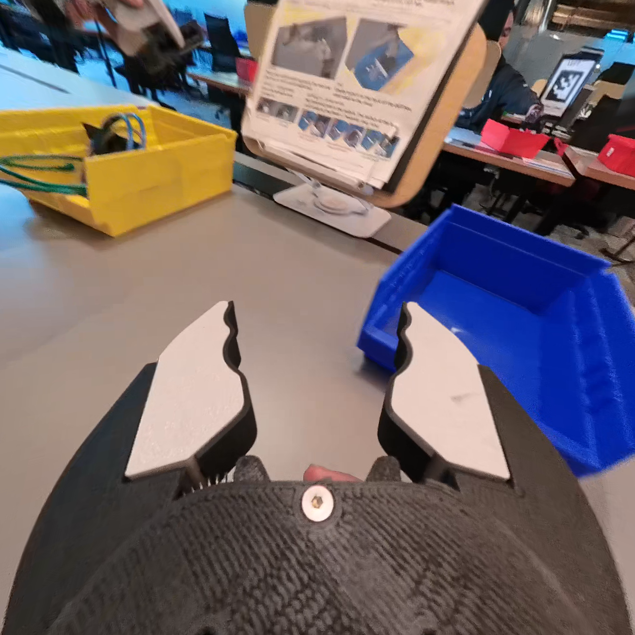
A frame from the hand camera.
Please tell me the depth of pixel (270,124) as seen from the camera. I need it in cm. 45 cm.
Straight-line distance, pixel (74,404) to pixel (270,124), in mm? It comes to 476 mm.
